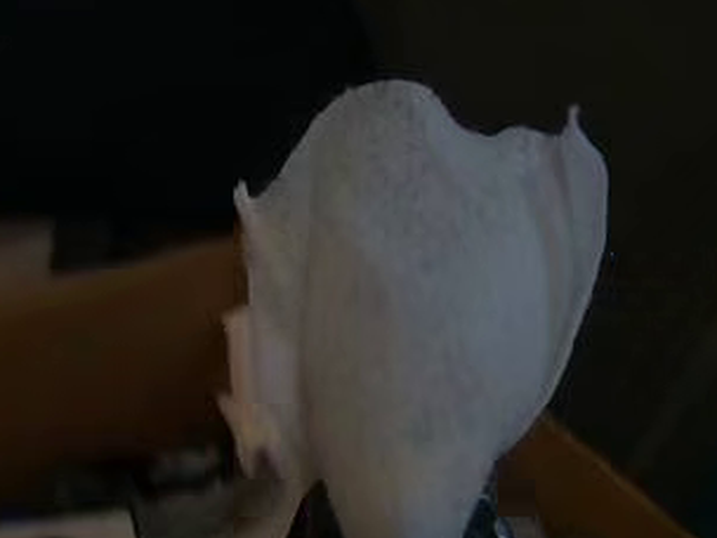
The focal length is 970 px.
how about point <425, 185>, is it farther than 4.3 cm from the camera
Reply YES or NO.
YES.
